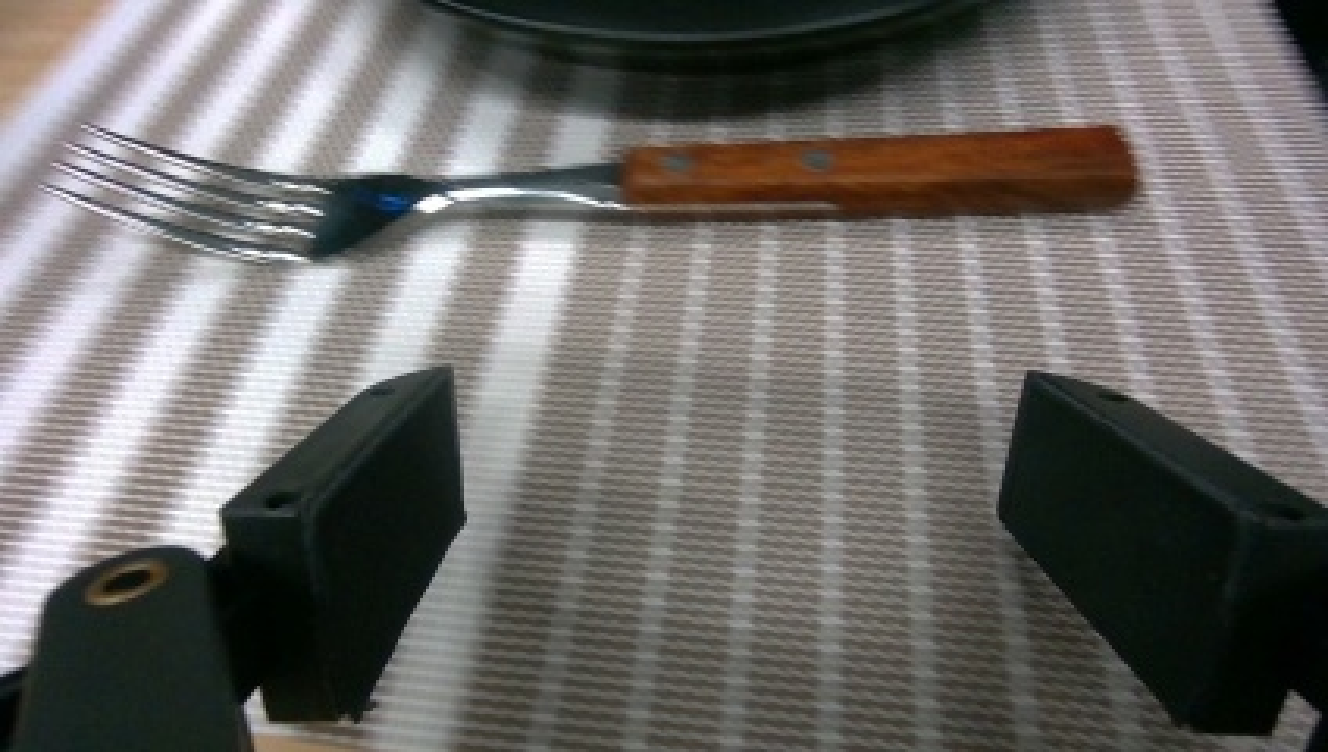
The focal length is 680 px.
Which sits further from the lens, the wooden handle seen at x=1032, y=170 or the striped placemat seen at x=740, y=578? That's the wooden handle.
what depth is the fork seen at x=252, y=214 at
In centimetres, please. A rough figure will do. Roughly 15 cm from the viewpoint.
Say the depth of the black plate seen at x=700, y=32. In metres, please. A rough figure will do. It's about 0.13 m away.
